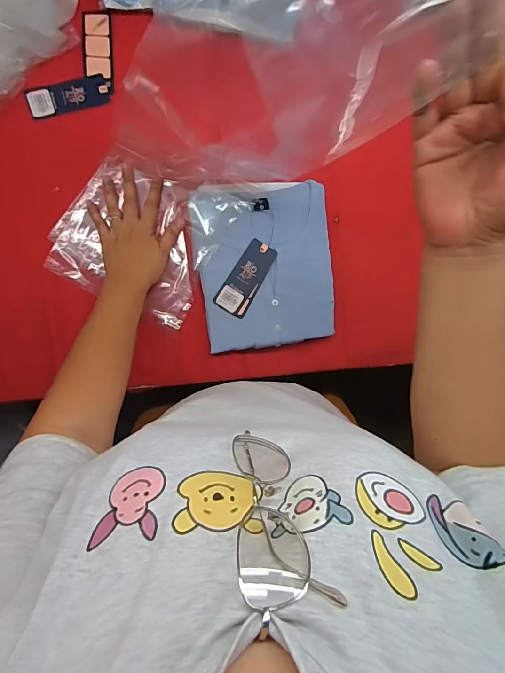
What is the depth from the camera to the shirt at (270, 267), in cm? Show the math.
Edge pixels: (259, 184), (259, 349)
True span parallel to the image plane ≈ 26.3 cm
Apparent span = 349 − 184 = 165 px
Focal length ≈ 360 px
Depth = focal length × true span ÷ apparent span = 360 × 26.3 ÷ 165 = 57.4 cm
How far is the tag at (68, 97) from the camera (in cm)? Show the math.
Edge pixels: (28, 107), (113, 86)
True span parallel to the image plane ≈ 13.4 cm
Apparent span = √((113 − 28)² + (107 − 86)²) = 88 px
Depth = focal length × true span ÷ apparent span = 360 × 13.4 ÷ 88 = 54.8 cm
